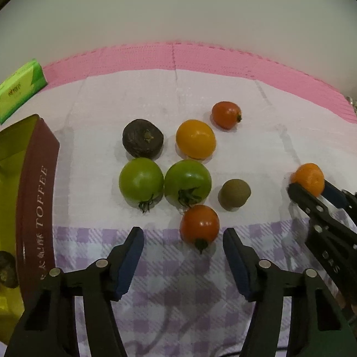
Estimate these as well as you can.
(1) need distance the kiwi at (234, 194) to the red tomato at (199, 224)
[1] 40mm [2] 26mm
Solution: 1
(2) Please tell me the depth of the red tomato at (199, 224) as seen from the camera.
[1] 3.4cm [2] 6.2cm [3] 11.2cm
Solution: 3
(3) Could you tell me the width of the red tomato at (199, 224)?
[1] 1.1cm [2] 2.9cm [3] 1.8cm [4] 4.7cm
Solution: 2
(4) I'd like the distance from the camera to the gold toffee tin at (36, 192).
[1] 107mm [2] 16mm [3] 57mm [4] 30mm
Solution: 1
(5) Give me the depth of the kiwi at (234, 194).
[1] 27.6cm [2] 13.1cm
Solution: 2
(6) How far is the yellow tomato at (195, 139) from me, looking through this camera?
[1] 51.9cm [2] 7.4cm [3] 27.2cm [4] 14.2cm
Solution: 4
